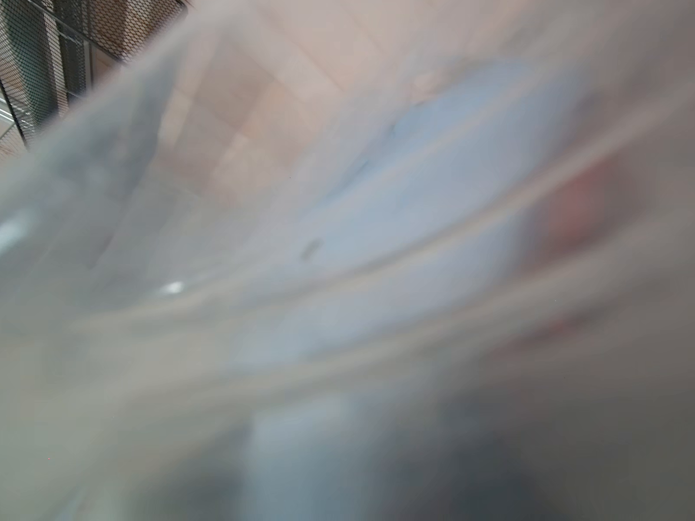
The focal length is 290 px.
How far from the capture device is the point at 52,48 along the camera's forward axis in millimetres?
339

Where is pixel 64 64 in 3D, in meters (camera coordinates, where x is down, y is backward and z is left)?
(-0.233, -0.373, 0.359)

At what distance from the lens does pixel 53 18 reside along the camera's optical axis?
31.6cm

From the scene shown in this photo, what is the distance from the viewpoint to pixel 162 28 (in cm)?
38.6

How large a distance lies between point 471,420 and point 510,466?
0.059 feet

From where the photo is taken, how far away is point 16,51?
0.295m

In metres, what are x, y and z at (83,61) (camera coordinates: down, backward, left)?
(-0.254, -0.401, 0.360)

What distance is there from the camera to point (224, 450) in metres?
0.074

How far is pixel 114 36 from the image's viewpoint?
39.9cm

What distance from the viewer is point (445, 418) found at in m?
0.127

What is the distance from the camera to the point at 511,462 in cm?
10.8

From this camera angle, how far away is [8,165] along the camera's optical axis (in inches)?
14.26

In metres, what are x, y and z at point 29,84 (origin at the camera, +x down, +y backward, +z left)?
(-0.189, -0.337, 0.363)
